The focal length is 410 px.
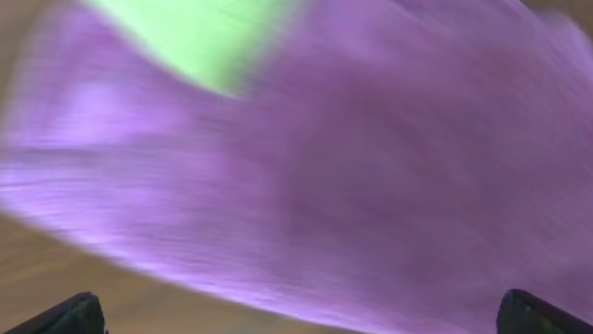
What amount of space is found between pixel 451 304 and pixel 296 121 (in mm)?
106

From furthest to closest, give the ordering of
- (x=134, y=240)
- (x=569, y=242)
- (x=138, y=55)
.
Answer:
(x=138, y=55) → (x=134, y=240) → (x=569, y=242)

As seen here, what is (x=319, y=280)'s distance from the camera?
6.89 inches

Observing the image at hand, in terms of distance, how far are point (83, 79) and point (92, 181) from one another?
0.057m

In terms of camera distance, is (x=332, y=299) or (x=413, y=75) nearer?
(x=332, y=299)

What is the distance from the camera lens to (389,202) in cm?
18.4

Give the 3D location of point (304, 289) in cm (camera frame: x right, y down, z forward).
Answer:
(0.3, 5.3, 17.5)

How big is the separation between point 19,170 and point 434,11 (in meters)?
0.231

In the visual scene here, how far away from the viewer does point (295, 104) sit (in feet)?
0.643

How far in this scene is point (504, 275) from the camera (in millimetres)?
170

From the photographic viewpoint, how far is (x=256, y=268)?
180 mm

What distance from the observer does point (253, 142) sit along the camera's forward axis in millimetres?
195

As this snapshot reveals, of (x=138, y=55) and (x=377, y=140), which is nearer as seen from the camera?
(x=377, y=140)

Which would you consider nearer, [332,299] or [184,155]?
[332,299]

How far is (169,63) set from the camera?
0.625 ft

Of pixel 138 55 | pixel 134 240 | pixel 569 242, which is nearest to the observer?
pixel 569 242

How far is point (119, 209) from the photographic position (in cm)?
19.2

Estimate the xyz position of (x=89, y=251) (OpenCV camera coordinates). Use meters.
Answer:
(-0.101, 0.041, 0.197)

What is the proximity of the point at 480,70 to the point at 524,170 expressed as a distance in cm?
5.2

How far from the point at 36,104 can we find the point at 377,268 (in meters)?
0.202

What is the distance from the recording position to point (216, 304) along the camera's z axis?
0.182 meters

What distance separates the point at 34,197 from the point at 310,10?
170 mm

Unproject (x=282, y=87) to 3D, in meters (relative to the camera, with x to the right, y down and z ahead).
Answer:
(-0.007, -0.038, 0.197)
